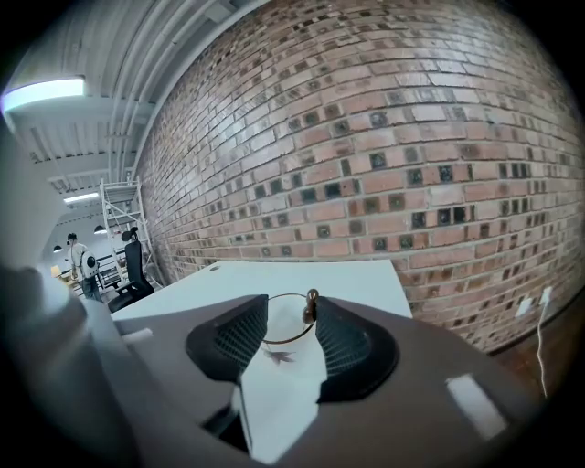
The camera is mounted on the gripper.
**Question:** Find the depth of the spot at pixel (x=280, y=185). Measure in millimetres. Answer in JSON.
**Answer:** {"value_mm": 463}

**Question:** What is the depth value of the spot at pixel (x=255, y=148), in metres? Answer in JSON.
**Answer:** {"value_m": 0.469}

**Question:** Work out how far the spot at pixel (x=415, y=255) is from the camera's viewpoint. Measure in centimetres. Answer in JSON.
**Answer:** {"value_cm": 32.8}

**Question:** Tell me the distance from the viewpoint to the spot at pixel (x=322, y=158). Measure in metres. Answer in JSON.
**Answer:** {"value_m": 0.383}

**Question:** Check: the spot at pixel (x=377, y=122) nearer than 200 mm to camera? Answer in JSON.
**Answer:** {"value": false}

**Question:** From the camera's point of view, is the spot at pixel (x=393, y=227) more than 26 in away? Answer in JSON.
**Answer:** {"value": false}

